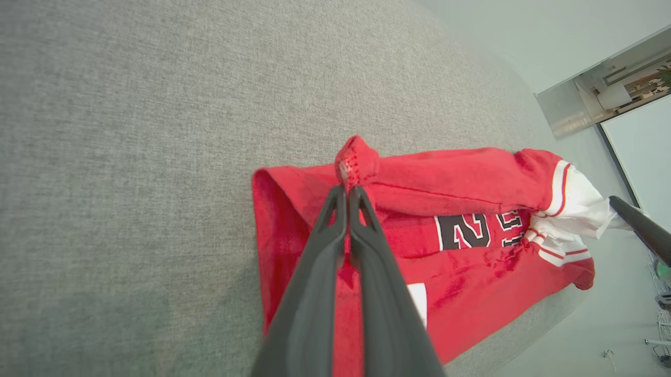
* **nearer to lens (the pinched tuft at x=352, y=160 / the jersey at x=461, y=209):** pinched tuft
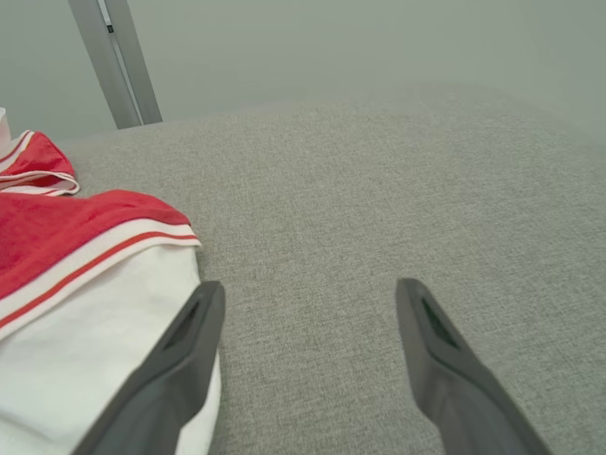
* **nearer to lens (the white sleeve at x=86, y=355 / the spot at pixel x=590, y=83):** white sleeve at x=86, y=355
